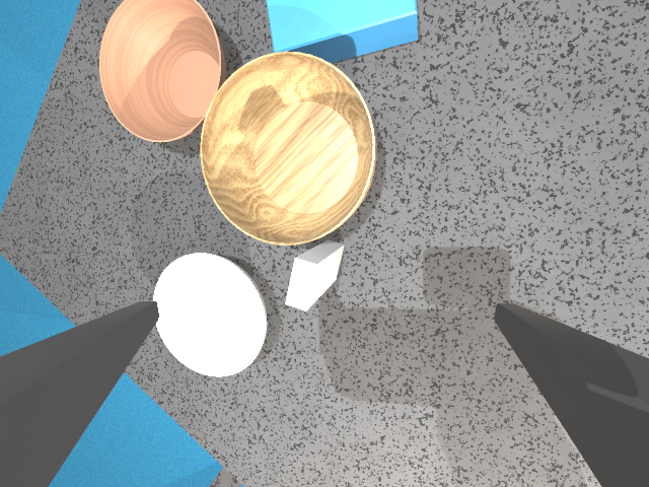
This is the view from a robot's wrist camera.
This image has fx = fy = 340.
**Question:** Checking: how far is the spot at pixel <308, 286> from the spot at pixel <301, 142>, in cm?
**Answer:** 14.7

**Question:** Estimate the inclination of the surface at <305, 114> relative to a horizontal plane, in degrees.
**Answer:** 0

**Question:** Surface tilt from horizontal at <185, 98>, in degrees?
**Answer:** 0

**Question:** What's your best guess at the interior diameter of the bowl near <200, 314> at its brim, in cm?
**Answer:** 12.6

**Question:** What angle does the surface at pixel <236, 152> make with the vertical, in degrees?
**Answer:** 32

